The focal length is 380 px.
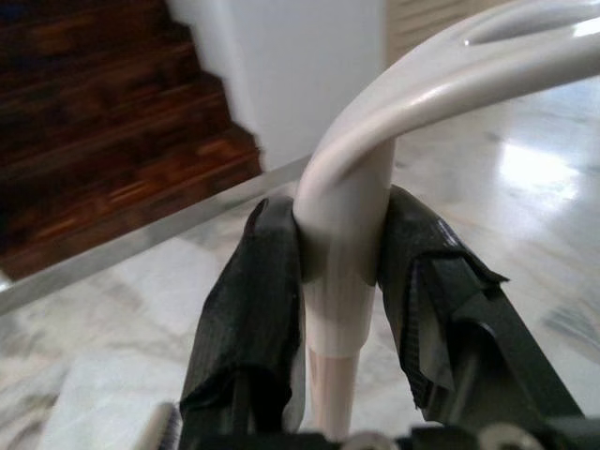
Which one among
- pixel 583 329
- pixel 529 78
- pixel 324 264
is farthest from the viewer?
pixel 583 329

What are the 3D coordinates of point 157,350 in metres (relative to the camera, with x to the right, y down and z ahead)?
(-0.355, 0.323, 0.949)

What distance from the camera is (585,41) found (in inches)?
2.37

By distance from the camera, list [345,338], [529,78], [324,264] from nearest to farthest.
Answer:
[529,78]
[324,264]
[345,338]

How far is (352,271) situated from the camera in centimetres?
8.6

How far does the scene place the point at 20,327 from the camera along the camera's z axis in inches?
42.82

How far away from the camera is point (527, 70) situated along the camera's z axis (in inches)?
2.44

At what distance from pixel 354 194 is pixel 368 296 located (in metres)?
0.037

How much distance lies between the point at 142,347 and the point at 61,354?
226mm

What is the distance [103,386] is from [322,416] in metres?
0.961

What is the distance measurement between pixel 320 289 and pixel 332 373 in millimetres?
42

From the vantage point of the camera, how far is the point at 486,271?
0.066 meters

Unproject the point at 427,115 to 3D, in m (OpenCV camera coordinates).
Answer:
(0.020, -0.017, 0.061)

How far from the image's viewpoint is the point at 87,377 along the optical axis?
3.037ft

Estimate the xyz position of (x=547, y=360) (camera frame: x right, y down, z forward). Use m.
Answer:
(0.044, 0.025, 0.068)

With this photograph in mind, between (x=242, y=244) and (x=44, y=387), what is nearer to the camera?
(x=242, y=244)

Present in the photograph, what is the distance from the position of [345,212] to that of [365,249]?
1.3cm

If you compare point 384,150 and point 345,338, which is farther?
point 345,338

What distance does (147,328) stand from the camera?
1.005m

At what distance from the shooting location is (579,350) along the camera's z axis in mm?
815

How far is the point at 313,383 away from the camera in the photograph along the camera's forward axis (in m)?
0.123

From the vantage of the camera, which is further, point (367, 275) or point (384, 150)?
point (367, 275)

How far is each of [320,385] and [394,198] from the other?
0.071 metres
